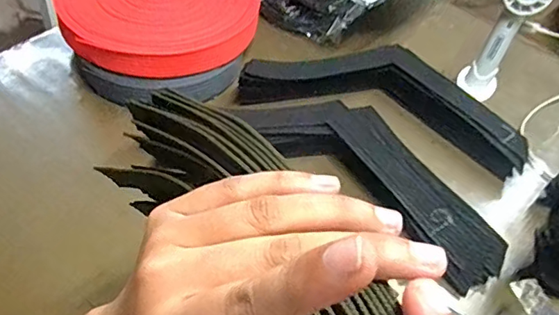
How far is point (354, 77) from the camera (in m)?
0.570
